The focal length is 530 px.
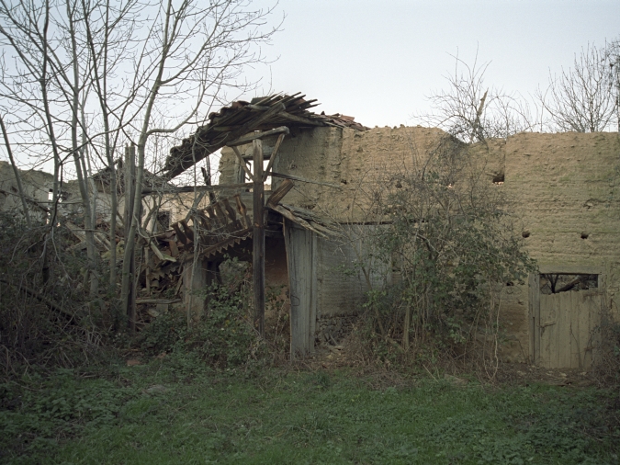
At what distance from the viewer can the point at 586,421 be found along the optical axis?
5423 mm

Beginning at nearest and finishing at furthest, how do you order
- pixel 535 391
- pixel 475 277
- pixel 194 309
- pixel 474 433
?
pixel 474 433, pixel 535 391, pixel 475 277, pixel 194 309

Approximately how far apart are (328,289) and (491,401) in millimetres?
4183

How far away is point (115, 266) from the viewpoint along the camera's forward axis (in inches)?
369

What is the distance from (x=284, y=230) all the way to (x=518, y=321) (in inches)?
165

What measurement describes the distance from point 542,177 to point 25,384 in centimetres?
830

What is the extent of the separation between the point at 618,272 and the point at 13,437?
28.1 ft

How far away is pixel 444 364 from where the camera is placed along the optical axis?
26.4 ft

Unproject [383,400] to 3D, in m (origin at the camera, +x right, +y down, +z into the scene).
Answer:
(0.94, 2.15, 6.81)

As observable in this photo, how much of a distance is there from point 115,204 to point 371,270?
4.67 metres

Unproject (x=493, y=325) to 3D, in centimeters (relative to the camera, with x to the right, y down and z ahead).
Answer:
(293, 149, 845)

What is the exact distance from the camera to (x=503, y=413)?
20.1 feet

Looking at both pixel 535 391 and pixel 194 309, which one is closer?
pixel 535 391

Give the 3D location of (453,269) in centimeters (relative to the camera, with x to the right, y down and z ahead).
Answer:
(222, 58, 822)

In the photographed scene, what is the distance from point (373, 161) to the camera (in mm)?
10405

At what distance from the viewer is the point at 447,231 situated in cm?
806

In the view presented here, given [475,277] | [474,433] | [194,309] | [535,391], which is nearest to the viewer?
[474,433]

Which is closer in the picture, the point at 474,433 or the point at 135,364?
the point at 474,433

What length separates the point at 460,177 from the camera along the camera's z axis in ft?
29.4

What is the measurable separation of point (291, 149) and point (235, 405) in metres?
5.89

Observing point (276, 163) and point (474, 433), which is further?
point (276, 163)

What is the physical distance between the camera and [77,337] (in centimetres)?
762

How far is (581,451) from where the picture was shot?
195 inches
